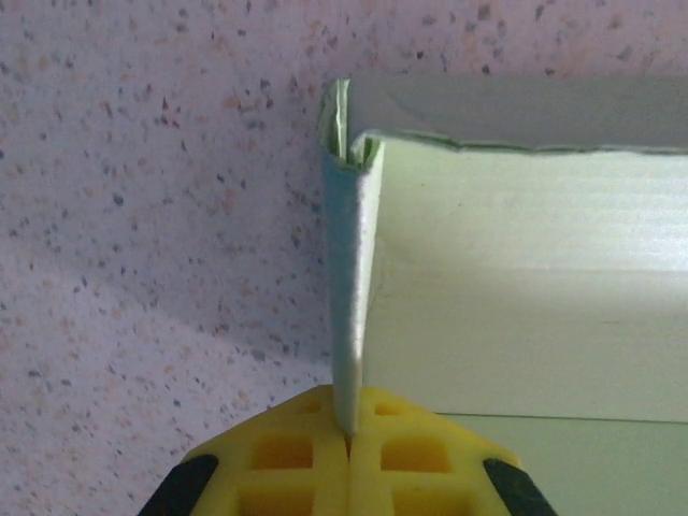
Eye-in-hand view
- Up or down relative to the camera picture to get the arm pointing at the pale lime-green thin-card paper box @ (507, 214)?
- up
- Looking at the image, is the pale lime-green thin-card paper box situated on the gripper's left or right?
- right
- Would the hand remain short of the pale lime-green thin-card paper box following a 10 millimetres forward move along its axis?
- yes
